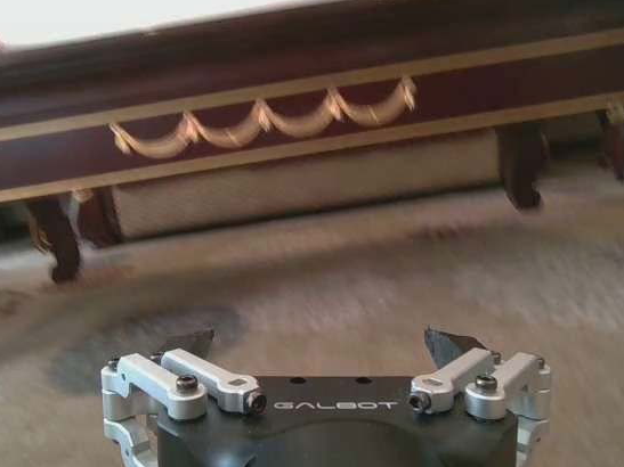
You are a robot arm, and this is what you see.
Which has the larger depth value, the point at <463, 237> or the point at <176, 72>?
the point at <463, 237>
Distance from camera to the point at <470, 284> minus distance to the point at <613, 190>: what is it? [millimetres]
-683 mm
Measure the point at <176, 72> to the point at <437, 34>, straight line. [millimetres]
379 mm
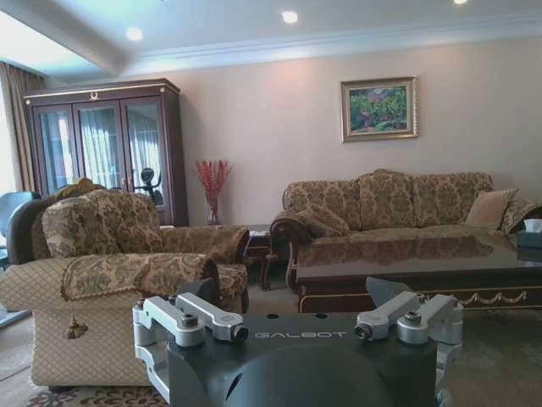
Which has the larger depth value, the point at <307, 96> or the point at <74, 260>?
the point at <307, 96>
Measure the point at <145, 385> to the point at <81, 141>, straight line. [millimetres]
2814 mm
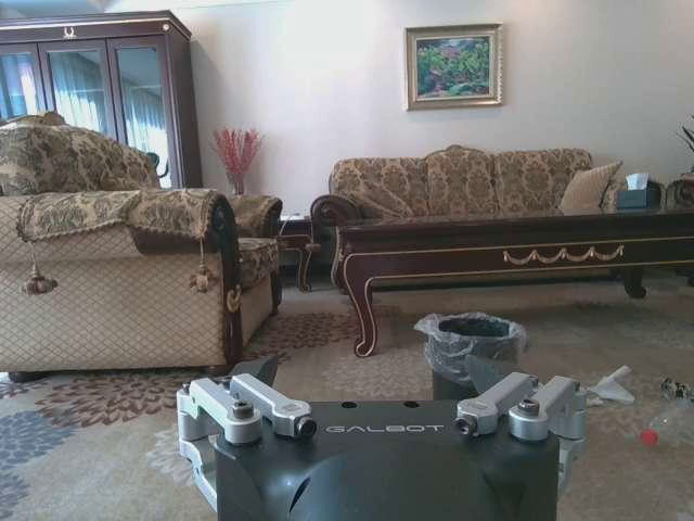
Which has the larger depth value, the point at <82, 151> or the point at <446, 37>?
the point at <446, 37>
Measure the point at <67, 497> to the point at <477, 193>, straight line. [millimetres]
3098 mm
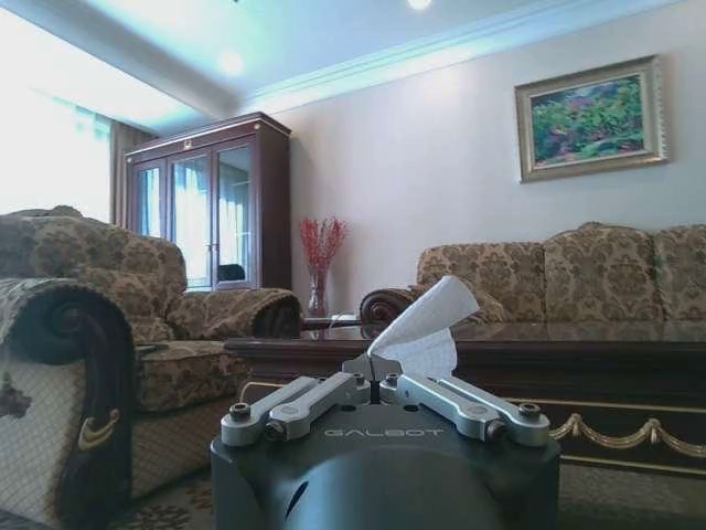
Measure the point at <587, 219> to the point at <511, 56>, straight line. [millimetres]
1211 mm
